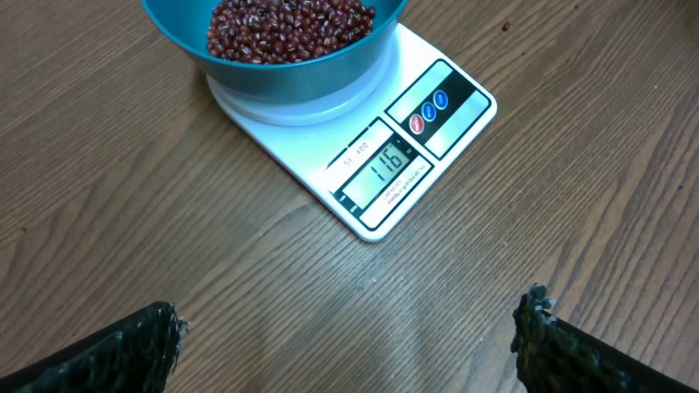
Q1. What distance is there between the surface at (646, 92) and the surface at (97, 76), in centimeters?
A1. approx 46.7cm

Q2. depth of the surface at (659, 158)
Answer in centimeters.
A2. Around 27.5cm.

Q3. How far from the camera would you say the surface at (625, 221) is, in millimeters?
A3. I'd estimate 260mm.

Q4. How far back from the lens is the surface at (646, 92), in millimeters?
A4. 294mm from the camera.

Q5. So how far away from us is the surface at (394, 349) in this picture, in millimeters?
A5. 233mm from the camera.

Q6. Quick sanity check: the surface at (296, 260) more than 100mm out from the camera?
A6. yes

